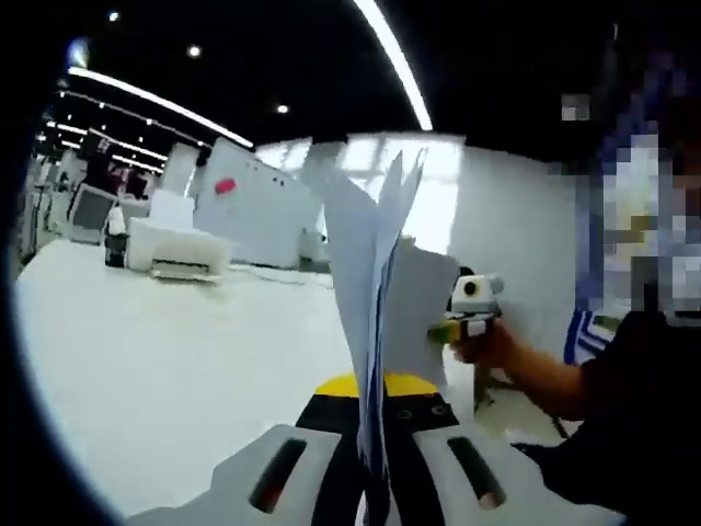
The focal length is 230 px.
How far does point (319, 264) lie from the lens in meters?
2.595

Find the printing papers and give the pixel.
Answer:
(378, 297)

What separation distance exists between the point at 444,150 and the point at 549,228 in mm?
1554

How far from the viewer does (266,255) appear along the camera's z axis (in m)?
1.356

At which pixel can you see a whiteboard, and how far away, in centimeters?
[257, 214], 120.4 centimeters

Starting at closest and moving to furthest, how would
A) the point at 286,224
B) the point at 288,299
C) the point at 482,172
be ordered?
1. the point at 288,299
2. the point at 286,224
3. the point at 482,172

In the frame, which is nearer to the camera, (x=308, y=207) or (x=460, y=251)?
(x=308, y=207)

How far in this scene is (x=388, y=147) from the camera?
9.258 feet

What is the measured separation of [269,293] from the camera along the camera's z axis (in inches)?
30.22

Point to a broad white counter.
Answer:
(164, 362)

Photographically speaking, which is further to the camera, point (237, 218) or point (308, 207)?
point (308, 207)

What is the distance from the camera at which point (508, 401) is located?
165.3 centimetres

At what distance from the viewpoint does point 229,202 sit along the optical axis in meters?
1.000

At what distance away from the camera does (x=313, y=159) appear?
3.307 m

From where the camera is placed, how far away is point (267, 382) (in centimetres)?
27.4

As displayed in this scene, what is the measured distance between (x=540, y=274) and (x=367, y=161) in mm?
2540

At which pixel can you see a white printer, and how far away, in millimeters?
[175,254], 560 millimeters

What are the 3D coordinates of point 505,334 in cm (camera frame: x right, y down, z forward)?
(23.3, 12.2, 33.9)

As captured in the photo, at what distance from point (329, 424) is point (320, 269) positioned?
258.6cm

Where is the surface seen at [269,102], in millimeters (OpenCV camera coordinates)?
(-1531, -2460, 2627)

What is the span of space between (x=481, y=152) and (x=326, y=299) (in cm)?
253.3
